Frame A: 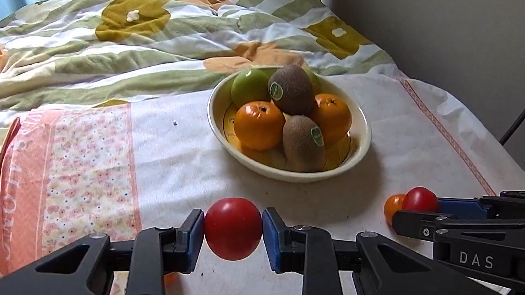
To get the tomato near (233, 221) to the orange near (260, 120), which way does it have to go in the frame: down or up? Up.
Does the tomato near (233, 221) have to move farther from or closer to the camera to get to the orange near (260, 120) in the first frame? Farther.
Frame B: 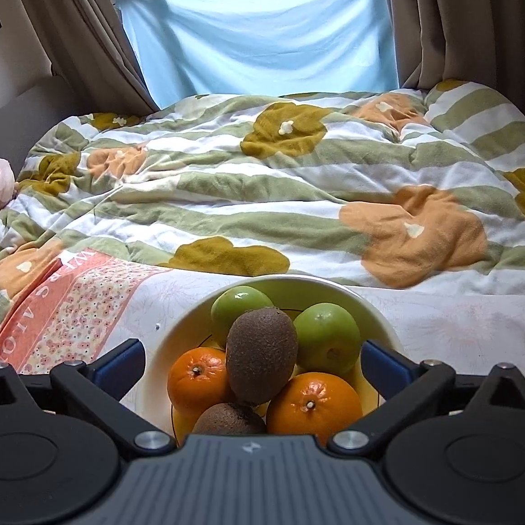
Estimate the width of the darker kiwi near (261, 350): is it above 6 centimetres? No.
